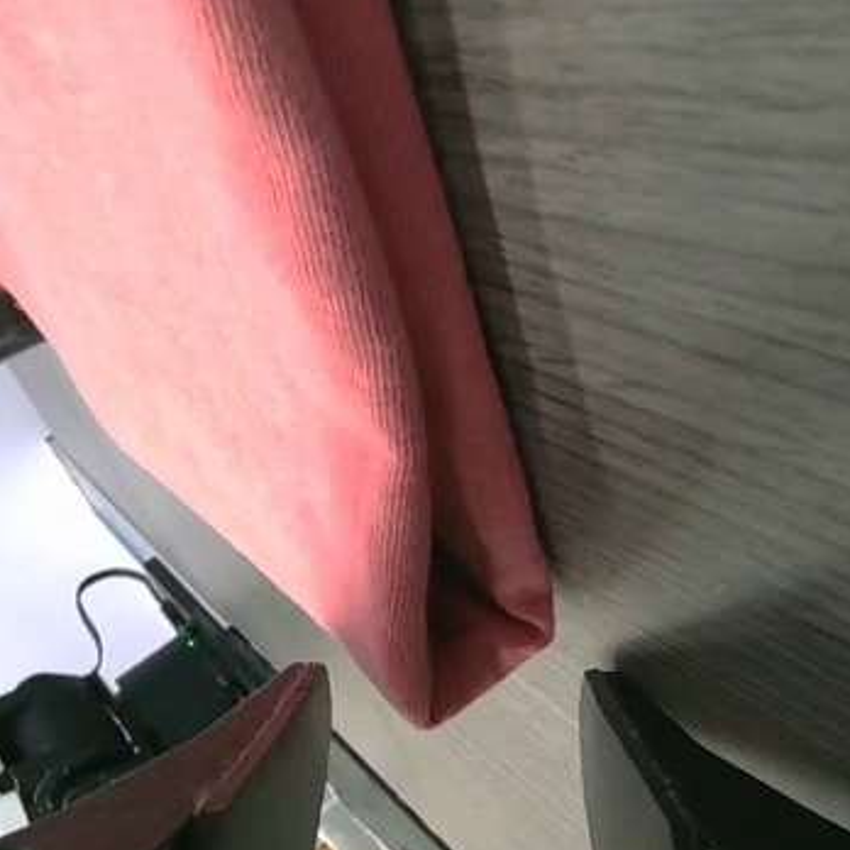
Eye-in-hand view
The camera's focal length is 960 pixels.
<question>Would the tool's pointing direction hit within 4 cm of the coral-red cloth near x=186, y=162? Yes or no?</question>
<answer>No.</answer>
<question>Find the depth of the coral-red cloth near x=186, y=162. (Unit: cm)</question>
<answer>10</answer>
